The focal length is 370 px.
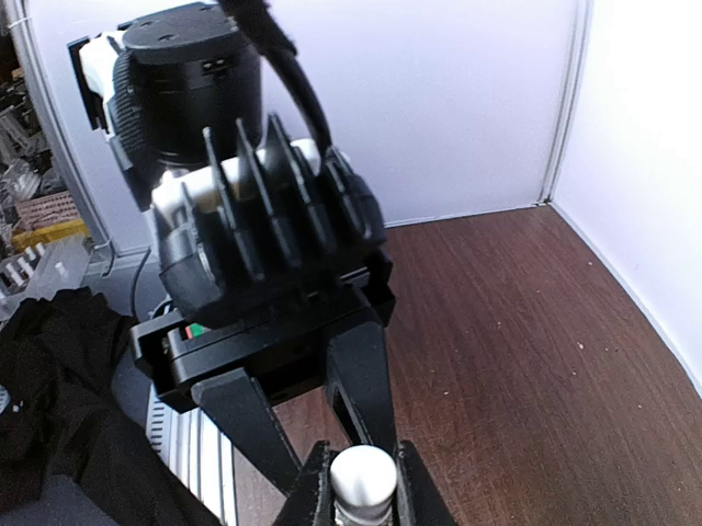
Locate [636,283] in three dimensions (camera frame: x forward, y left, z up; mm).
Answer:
(573, -537, -44)

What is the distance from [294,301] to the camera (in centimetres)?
12.4

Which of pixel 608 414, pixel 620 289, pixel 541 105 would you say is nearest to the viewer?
pixel 608 414

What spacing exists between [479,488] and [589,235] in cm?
57.9

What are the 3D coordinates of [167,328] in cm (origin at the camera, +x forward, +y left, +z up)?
(11.4, 6.4, -2.3)

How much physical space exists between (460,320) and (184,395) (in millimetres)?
499

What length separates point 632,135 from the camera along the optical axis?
1.725 ft

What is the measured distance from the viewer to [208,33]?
0.357 feet

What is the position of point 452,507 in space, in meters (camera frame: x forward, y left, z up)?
(0.352, -0.110, -0.283)

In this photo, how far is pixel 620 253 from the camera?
24.07 inches

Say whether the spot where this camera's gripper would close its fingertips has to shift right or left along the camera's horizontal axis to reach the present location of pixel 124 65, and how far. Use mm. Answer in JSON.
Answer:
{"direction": "left", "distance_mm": 89}

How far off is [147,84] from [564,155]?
0.850m

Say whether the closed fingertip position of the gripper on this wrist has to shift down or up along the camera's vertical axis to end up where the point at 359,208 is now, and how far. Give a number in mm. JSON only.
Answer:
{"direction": "up", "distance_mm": 62}

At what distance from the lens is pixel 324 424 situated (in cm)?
44.2

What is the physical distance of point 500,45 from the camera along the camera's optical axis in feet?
1.904

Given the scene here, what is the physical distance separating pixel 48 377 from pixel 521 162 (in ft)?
3.286

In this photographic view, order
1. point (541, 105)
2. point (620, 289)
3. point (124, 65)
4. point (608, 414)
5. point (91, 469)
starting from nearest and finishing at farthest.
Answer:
point (124, 65)
point (91, 469)
point (608, 414)
point (620, 289)
point (541, 105)

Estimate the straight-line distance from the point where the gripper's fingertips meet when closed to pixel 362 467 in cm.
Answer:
1.8

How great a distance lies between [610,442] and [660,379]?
16.2 centimetres

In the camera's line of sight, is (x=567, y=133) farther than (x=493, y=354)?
Yes

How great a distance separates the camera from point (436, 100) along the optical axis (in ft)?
2.080

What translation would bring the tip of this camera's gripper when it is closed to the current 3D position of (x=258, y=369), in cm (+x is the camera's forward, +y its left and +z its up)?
(2.8, 3.5, 1.8)

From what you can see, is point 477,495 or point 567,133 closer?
point 477,495

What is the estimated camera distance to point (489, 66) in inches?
23.86

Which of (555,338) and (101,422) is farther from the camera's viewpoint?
(555,338)

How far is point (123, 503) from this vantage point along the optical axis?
306 mm

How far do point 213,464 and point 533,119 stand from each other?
84.4 cm
